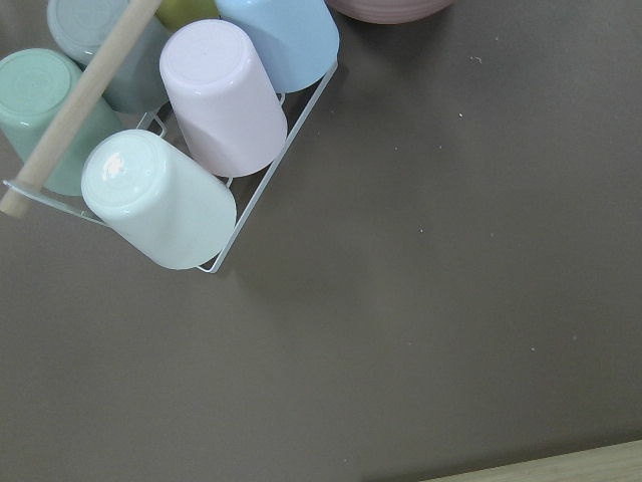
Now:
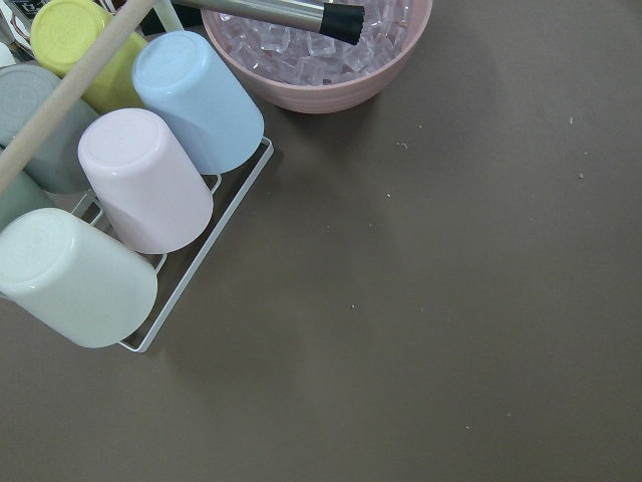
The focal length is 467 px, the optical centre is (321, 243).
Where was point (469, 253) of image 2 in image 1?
[544, 177]
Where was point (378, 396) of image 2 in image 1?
[445, 318]
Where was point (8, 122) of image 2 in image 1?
[82, 36]
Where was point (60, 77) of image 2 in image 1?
out of view
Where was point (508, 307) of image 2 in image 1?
[580, 234]
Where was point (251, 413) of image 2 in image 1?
[321, 331]
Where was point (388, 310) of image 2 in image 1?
[457, 235]
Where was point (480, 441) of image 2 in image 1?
[545, 362]
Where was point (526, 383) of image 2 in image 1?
[593, 308]
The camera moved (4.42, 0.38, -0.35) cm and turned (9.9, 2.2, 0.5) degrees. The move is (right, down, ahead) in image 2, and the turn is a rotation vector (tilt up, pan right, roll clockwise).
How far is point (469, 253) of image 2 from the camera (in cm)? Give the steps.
Same point in image 1: (544, 177)
Lens distortion: small
Without the rotation = (544, 177) rotated by (-9.9, -2.2, -0.5) degrees = (520, 257)
Disparity in x = 520 - 469 = 51 px
Pixels from centre = 520 - 321 = 199 px
Depth = (focal length * move right - pixels from centre * move ahead) / disparity = (467 * 4.42 - 199 * (-0.35)) / 51 = (2064.14 - (-69.65)) / 51 = 2133.79 / 51 = 41.8 cm
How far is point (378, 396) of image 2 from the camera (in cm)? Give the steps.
Same point in image 1: (445, 318)
Lens distortion: small
Without the rotation = (445, 318) rotated by (-9.9, -2.2, -0.5) degrees = (432, 402)
Disparity in x = 432 - 378 = 54 px
Pixels from centre = 432 - 321 = 111 px
Depth = (focal length * move right - pixels from centre * move ahead) / disparity = (467 * 4.42 - 111 * (-0.35)) / 54 = (2064.14 - (-38.85)) / 54 = 2102.99 / 54 = 38.9 cm
